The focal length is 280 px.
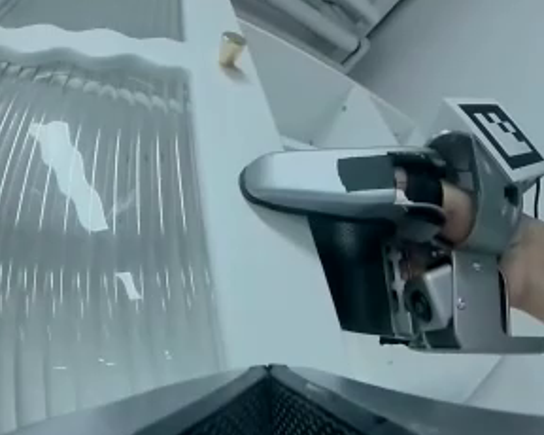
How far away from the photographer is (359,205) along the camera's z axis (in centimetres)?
13.1

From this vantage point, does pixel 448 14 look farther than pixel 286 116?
Yes

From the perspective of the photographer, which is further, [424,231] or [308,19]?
[308,19]

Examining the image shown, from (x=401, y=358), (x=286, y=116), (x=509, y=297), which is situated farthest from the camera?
(x=286, y=116)

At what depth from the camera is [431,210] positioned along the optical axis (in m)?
0.135

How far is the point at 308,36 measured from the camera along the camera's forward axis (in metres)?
1.134

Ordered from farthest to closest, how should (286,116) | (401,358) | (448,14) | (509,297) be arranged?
(448,14) > (286,116) > (401,358) > (509,297)

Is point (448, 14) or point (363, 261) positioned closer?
point (363, 261)

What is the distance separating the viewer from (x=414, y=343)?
5.92 inches

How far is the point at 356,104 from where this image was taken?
637 millimetres

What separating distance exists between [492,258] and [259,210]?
124mm

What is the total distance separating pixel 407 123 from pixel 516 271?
78.0cm

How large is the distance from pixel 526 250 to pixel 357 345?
18.51 inches

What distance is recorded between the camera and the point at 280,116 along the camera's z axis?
668mm

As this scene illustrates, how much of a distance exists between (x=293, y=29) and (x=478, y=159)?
48.62 inches

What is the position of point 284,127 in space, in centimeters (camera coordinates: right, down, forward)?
(3.1, -22.6, 70.0)

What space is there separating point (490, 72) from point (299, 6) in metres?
0.782

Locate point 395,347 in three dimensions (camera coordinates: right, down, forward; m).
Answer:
(0.233, 0.241, 0.482)

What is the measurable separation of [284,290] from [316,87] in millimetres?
597

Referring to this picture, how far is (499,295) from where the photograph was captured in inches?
4.75

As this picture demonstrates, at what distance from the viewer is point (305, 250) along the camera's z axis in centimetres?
14.4

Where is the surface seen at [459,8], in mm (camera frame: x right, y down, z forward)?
(831, -925, 973)

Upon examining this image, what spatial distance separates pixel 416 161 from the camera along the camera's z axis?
0.141m
